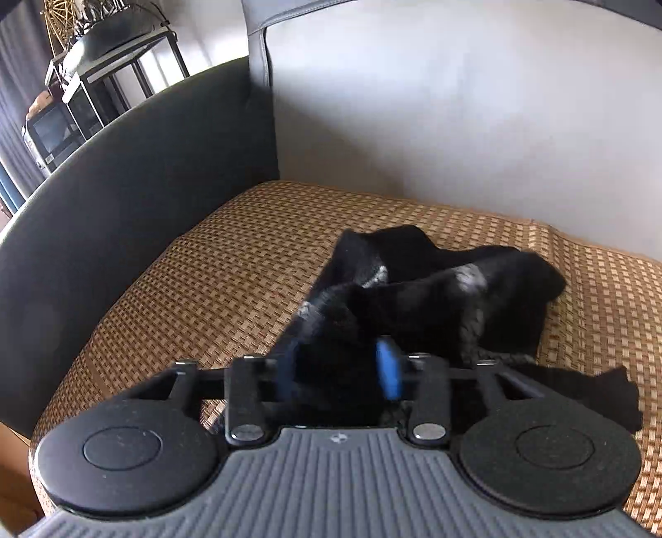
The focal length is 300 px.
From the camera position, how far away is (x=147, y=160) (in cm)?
40.4

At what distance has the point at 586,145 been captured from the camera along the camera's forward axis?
0.880 ft

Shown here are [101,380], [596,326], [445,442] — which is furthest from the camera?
[101,380]

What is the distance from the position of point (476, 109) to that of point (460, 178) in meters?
0.104

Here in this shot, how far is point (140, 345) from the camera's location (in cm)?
35.3

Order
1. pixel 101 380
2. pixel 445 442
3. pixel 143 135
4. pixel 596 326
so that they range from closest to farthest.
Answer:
pixel 445 442, pixel 596 326, pixel 101 380, pixel 143 135

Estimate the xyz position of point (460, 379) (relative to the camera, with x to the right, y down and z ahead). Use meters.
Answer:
(0.033, 0.029, 0.074)

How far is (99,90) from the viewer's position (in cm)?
83.0

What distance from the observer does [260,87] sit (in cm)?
49.2

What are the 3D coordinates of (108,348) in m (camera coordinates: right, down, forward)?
(-0.334, 0.115, 0.357)

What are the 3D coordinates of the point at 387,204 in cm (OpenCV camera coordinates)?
(8.2, -10.4, 48.3)

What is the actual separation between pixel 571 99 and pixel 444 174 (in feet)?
0.715

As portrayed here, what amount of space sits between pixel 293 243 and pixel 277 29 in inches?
14.83

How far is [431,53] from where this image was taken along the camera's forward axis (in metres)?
0.319

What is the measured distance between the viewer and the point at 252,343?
0.328m

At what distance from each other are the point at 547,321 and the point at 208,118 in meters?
0.573

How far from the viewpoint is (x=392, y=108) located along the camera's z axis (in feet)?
1.306

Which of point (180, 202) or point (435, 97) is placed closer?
point (435, 97)

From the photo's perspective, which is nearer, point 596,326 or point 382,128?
point 596,326

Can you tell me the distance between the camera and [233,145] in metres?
0.506

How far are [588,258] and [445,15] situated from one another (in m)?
0.358

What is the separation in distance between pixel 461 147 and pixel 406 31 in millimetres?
180

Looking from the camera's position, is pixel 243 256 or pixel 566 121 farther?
pixel 243 256
